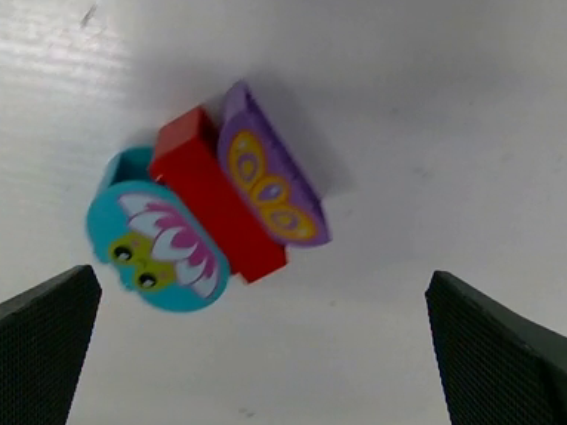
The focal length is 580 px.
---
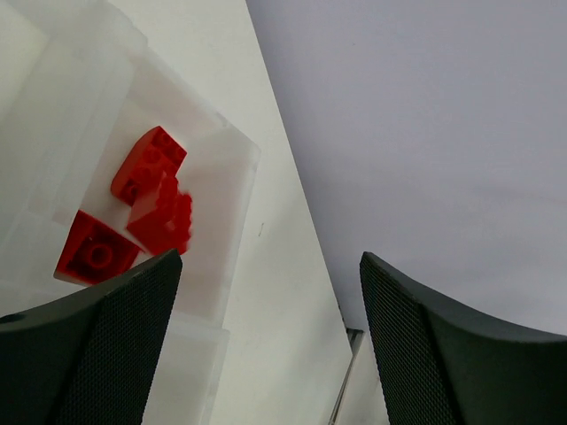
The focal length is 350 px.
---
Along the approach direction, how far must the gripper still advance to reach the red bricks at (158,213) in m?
0.056
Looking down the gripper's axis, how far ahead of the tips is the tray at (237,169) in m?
0.112
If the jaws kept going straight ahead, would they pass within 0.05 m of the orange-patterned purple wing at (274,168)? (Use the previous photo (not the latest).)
yes
